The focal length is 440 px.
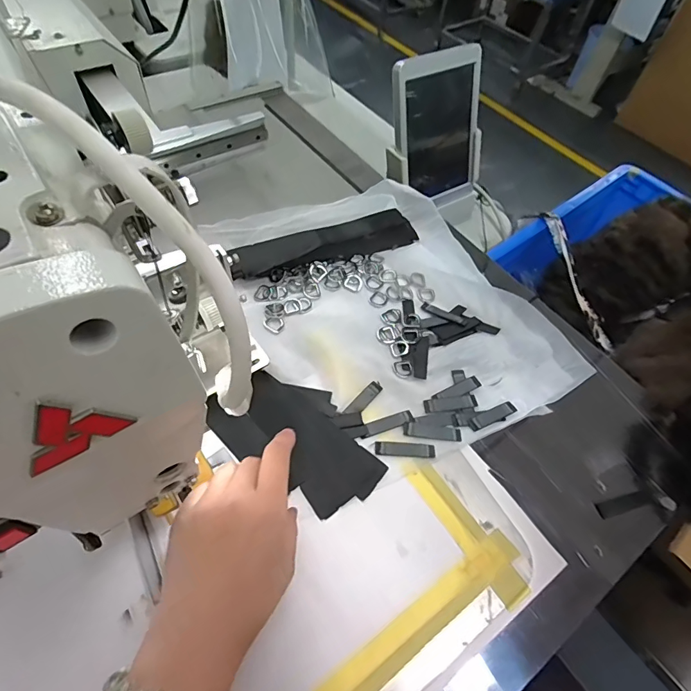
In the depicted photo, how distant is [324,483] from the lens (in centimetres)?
35.6

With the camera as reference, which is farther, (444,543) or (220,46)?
(220,46)

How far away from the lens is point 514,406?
1.332 ft

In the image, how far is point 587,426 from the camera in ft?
1.697

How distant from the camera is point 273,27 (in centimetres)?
81.4

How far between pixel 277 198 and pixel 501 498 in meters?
0.446

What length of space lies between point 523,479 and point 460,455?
0.188ft

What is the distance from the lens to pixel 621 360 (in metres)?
0.464

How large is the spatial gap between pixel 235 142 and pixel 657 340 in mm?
535

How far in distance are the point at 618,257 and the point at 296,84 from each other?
0.713 m

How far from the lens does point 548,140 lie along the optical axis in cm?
217.8

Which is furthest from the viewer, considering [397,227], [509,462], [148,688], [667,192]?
[667,192]

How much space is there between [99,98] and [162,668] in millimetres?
623

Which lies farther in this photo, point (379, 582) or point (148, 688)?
point (379, 582)

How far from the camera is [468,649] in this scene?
0.302m

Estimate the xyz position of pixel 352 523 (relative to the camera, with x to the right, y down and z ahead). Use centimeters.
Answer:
(0.5, 14.0, 34.2)

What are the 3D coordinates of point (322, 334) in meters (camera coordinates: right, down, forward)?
(-0.023, -0.011, 0.427)

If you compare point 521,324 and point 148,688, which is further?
point 521,324

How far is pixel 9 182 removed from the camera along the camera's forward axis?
0.147m

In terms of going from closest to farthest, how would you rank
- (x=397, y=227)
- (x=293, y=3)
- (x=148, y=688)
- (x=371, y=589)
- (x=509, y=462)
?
(x=148, y=688), (x=371, y=589), (x=509, y=462), (x=397, y=227), (x=293, y=3)

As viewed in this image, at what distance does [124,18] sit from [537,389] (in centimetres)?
105.1

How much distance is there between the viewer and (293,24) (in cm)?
84.7

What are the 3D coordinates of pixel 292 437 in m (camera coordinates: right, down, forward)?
(-0.038, 0.066, 0.311)
